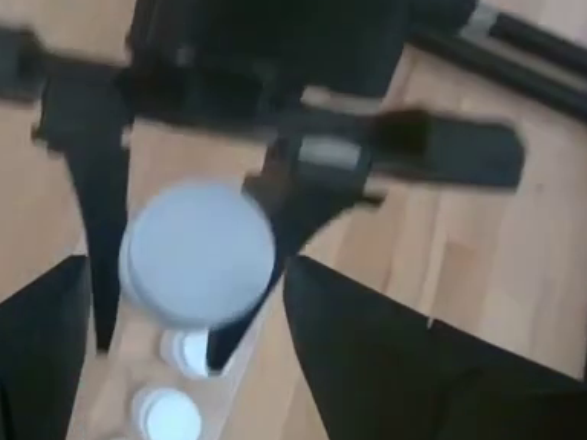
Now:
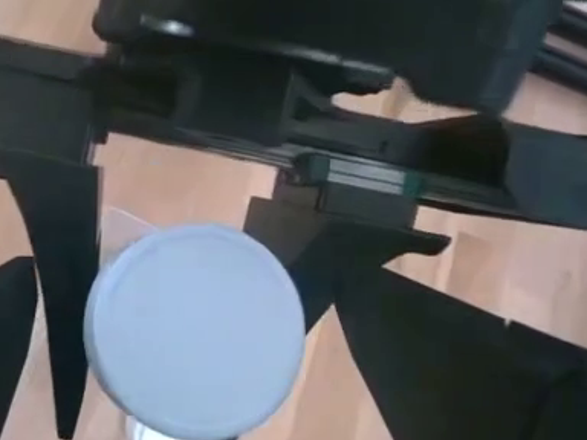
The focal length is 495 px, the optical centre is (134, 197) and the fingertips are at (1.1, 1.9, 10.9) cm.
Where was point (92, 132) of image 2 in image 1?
[123, 120]
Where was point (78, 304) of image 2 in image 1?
[114, 249]
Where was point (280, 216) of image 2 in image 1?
[266, 183]
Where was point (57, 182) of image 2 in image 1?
[99, 157]
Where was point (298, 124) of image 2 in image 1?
[278, 114]
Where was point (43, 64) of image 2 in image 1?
[87, 74]
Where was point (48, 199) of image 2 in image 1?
[92, 171]
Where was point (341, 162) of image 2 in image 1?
[311, 140]
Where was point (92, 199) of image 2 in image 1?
[124, 172]
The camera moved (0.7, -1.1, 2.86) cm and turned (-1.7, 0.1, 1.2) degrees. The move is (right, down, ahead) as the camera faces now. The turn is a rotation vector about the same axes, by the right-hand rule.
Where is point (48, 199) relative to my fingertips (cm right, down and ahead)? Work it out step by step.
Same point in image 1: (92, 171)
Lens distortion: small
Without the rotation = (92, 171) rotated by (1.7, -0.1, -1.2) degrees = (90, 157)
Shift in x = 90 - 48 = 42 px
Pixels from centre = 90 - 134 = -44 px
Depth = (focal length * move right - pixels from centre * move ahead) / shift = (495 * 0.7 - (-44) * 2.86) / 42 = (346.5 - (-125.84)) / 42 = 472.34 / 42 = 11.2 cm
Right of the camera = (x - centre x) * depth / focal length = (48 - 134) * 11.2 / 495 = -1.9 cm
Down from the camera = (y - centre y) * depth / focal length = (199 - 197) * 11.2 / 495 = 0.0 cm
Offset = (right, down, depth) - fingertips = (-1.9, 0.0, 11.2) - (1.1, 1.9, 10.9) = (-3.0, -1.9, 0.3) cm
Between the fingers? maybe
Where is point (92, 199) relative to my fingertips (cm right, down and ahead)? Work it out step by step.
Same point in image 1: (124, 172)
Lens distortion: small
Without the rotation = (124, 172) rotated by (1.7, -0.1, -1.2) degrees = (122, 157)
Shift in y = 157 - 199 = -42 px
Pixels from centre = 157 - 197 = -40 px
Depth = (focal length * move down - pixels from centre * move ahead) / shift = (495 * (-1.1) - (-40) * 2.86) / (-42) = (-544.5 - (-114.4)) / (-42) = -430.1 / (-42) = 10.2 cm
Right of the camera = (x - centre x) * depth / focal length = (92 - 134) * 10.2 / 495 = -0.9 cm
Down from the camera = (y - centre y) * depth / focal length = (199 - 197) * 10.2 / 495 = 0.0 cm
Offset = (right, down, depth) - fingertips = (-0.9, 0.0, 10.2) - (1.1, 1.9, 10.9) = (-2.0, -1.9, -0.7) cm
Between the fingers? no
